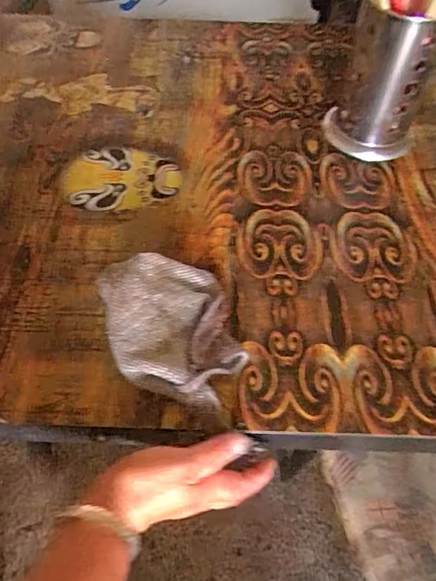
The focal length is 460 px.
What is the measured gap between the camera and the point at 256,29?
0.780 m

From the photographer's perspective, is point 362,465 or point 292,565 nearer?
point 362,465

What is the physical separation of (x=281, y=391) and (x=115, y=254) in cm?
22.3

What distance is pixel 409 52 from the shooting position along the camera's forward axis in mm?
499

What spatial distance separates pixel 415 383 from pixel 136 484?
0.256m

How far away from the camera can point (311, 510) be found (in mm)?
1011

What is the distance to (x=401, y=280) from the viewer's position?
47.3 cm

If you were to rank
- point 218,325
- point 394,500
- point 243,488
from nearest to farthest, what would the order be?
point 243,488, point 218,325, point 394,500

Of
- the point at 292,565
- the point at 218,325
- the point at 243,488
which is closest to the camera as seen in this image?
the point at 243,488

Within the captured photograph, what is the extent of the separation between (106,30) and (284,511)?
102.5 cm

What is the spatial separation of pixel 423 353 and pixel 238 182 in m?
0.282

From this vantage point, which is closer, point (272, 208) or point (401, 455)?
point (272, 208)

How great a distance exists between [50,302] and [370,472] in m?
0.492

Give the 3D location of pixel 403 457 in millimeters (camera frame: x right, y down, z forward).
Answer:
(265, 239, 652)

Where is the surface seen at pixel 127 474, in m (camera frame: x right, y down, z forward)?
(-0.062, 0.126, 0.313)

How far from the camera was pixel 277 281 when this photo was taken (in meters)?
0.467

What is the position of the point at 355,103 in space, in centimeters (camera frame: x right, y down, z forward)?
(17.9, -24.4, 59.4)

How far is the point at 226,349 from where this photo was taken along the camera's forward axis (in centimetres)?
40.1

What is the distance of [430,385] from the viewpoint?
40.7 cm

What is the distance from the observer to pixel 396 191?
21.56 inches

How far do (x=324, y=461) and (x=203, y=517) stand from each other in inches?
19.13

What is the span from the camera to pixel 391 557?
0.592m
